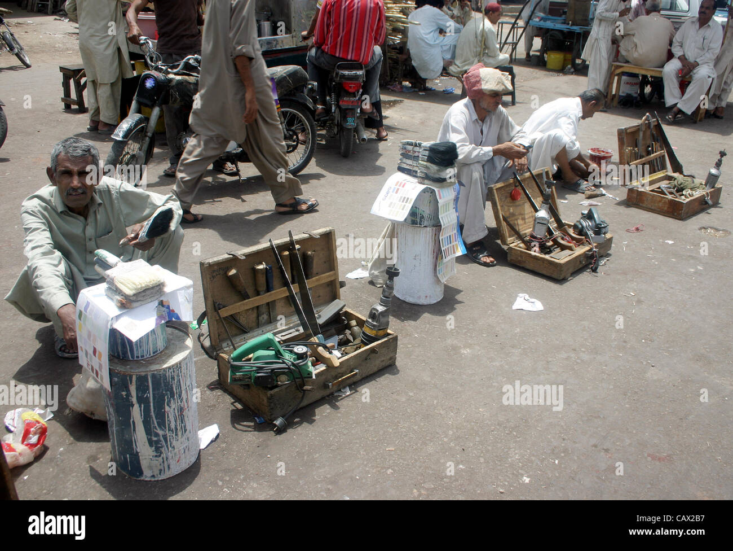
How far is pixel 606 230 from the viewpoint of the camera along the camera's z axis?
17.3 ft

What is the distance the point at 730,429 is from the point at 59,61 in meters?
13.1

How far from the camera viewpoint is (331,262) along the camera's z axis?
387 centimetres

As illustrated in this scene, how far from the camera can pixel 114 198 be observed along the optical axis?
3348mm

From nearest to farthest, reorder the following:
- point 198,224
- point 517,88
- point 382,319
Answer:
1. point 382,319
2. point 198,224
3. point 517,88

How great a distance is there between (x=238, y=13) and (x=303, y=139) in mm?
2313

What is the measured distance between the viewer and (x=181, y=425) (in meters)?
2.62

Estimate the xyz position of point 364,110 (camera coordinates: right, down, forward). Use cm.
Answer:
(-3, -212, 744)

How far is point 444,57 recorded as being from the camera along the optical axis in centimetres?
1082

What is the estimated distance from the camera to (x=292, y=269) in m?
3.68

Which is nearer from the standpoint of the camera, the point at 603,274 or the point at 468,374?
the point at 468,374

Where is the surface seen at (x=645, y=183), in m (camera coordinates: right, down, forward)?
(3.17, -1.05, 6.55)

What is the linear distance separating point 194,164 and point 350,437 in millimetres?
3128

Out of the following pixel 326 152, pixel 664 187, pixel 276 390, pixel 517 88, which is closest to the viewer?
pixel 276 390

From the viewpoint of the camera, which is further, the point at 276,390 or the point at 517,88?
the point at 517,88

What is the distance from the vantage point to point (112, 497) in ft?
8.40

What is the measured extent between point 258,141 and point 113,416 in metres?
3.28

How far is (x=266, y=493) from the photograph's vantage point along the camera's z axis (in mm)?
2646

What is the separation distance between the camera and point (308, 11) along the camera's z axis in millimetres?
8047

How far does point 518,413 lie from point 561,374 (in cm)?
54

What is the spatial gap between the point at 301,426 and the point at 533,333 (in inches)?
73.3

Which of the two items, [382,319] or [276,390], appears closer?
[276,390]

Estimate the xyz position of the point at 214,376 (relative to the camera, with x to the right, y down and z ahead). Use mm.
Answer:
(-903, 601, 3434)
